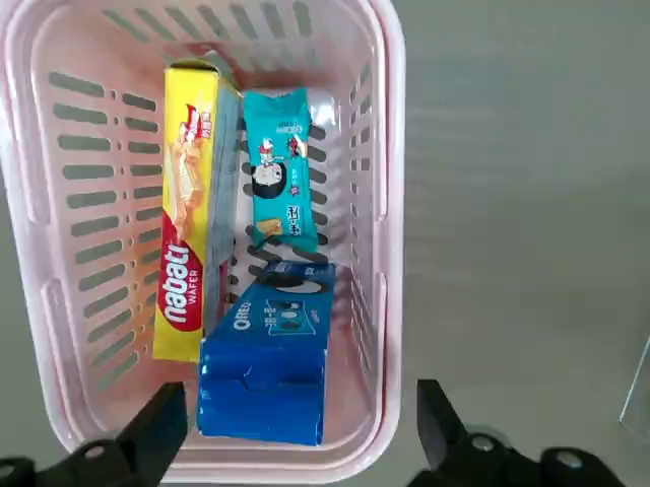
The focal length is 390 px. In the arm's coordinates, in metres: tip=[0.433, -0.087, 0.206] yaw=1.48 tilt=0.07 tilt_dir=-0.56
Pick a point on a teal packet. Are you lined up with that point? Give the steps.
Teal packet: at (276, 121)
Spot straight below the gripper: (311, 342)
Offset right in the picture ~ -0.034 m
Offset up in the picture ~ 0.121 m
Picture right, in the arm's axes = (cos(yaw), sin(yaw)) = (cos(1.48), sin(1.48)) = (0.091, 0.996)
Picture up, in the arm's axes = (-sin(yaw), cos(yaw)) = (-0.996, 0.091)
Move = offset right * picture right + offset up * picture up = -0.034 * (0.091, 0.996) + 0.121 * (-0.996, 0.091) = (-0.124, -0.023) m
New position = tip + move = (0.433, -0.087) + (-0.124, -0.023) = (0.309, -0.110) m
Distance to move = sqrt((-0.124)**2 + (-0.023)**2) = 0.126 m
Lined up (within 0.02 m)? 0.126 >= 0.02, so no
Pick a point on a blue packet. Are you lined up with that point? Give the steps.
Blue packet: at (265, 354)
Spot straight below the gripper: (311, 342)
Offset right in the picture ~ -0.021 m
Offset up in the picture ~ -0.003 m
Picture right, in the arm's axes = (cos(yaw), sin(yaw)) = (cos(1.48), sin(1.48)) = (0.091, 0.996)
Picture up, in the arm's axes = (-sin(yaw), cos(yaw)) = (-0.996, 0.091)
Move = offset right * picture right + offset up * picture up = -0.021 * (0.091, 0.996) + (-0.003) * (-0.996, 0.091) = (0.001, -0.021) m
New position = tip + move = (0.433, -0.087) + (0.001, -0.021) = (0.434, -0.108) m
Distance to move = sqrt(0.001**2 + (-0.021)**2) = 0.021 m
Lined up (within 0.02 m)? 0.021 >= 0.02, so no
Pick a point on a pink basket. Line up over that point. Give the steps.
Pink basket: at (86, 60)
Spot straight below the gripper: (311, 342)
Offset right in the picture ~ -0.135 m
Offset up in the picture ~ 0.148 m
Picture right, in the arm's axes = (cos(yaw), sin(yaw)) = (cos(1.48), sin(1.48)) = (0.091, 0.996)
Picture up, in the arm's axes = (-sin(yaw), cos(yaw)) = (-0.996, 0.091)
Move = offset right * picture right + offset up * picture up = -0.135 * (0.091, 0.996) + 0.148 * (-0.996, 0.091) = (-0.160, -0.121) m
New position = tip + move = (0.433, -0.087) + (-0.160, -0.121) = (0.273, -0.208) m
Distance to move = sqrt((-0.160)**2 + (-0.121)**2) = 0.201 m
Lined up already (within 0.02 m)? 0.201 >= 0.02, so no
